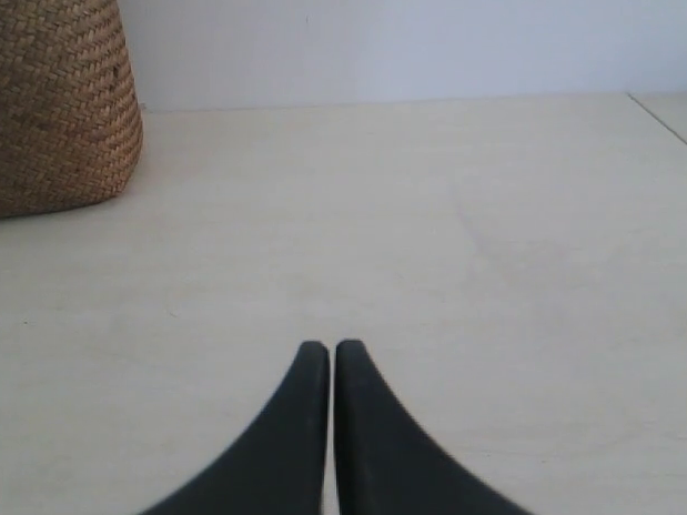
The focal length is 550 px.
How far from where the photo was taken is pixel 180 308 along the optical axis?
38.6cm

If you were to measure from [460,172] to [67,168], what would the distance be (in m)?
0.348

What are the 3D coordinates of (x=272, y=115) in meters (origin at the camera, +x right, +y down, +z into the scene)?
(-0.084, -0.167, 0.637)

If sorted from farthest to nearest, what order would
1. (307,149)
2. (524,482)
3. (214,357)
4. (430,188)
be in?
(307,149) > (430,188) > (214,357) > (524,482)

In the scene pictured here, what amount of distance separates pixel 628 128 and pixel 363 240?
342 millimetres

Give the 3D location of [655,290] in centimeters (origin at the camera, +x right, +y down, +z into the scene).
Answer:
(21.5, 2.2, 38.5)

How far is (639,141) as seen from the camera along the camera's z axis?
556 millimetres

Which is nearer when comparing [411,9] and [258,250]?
[258,250]

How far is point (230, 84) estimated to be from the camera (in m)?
0.629

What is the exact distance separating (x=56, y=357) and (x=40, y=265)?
10.7 cm

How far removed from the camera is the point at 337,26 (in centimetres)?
59.0

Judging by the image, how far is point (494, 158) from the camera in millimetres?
541

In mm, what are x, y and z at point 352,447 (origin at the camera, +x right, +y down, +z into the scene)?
(1, 27, 80)

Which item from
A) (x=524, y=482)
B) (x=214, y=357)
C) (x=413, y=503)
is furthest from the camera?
(x=214, y=357)

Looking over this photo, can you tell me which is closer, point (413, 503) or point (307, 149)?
point (413, 503)

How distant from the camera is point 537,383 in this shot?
1.074 ft

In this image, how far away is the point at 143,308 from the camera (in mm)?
387

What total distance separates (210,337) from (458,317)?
6.52 inches

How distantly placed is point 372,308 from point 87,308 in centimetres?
20.1

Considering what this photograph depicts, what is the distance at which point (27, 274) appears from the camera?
0.418 meters

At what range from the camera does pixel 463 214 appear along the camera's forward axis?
1.525 ft

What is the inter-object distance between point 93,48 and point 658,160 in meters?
0.512

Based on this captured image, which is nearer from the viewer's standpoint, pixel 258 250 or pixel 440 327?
pixel 440 327
